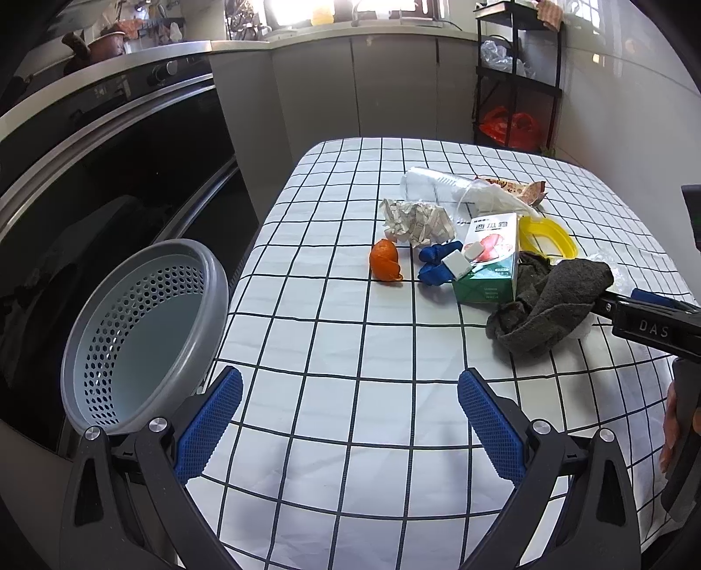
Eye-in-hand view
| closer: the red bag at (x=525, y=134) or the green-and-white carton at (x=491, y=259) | the green-and-white carton |
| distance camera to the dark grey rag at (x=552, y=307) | 0.148 m |
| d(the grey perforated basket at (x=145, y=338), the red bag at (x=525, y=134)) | 1.171 m |
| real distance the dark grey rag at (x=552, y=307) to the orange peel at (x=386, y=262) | 0.141 m |
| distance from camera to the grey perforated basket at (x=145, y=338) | 0.337 m |
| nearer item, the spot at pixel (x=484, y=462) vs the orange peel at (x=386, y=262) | the spot at pixel (x=484, y=462) |
